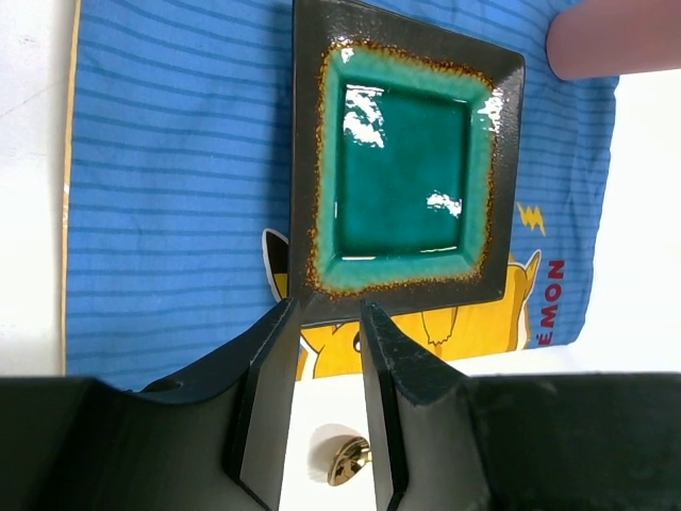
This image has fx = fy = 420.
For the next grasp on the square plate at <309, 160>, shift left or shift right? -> The answer is left.
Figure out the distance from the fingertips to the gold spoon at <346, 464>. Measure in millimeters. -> The fingertips are 220mm from the gold spoon at <346, 464>.
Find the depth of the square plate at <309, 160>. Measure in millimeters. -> Estimated at 263mm.
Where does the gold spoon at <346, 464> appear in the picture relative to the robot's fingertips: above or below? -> The gold spoon at <346, 464> appears below the robot's fingertips in the picture.
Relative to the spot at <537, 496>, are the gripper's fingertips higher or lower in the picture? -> In the picture, the gripper's fingertips appear higher than the spot at <537, 496>.
